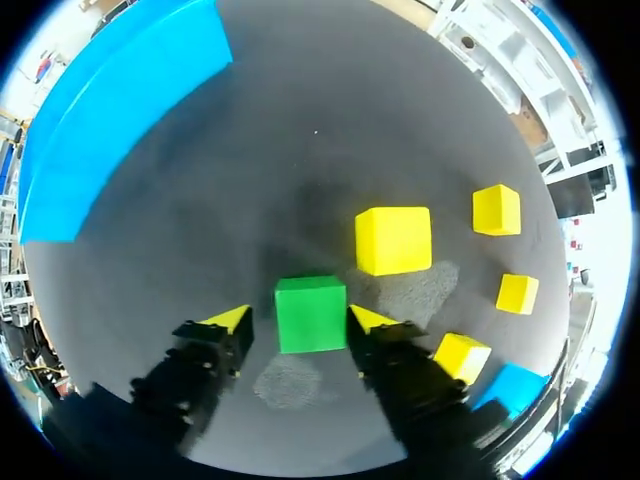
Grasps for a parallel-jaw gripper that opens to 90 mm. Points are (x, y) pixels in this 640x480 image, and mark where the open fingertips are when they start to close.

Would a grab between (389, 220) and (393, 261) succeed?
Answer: No

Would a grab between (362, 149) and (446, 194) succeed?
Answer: No

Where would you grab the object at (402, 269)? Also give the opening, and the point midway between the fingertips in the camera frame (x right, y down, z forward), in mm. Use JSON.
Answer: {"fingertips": [[386, 196], [394, 285]], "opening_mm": 47, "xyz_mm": [43, 4, 102]}

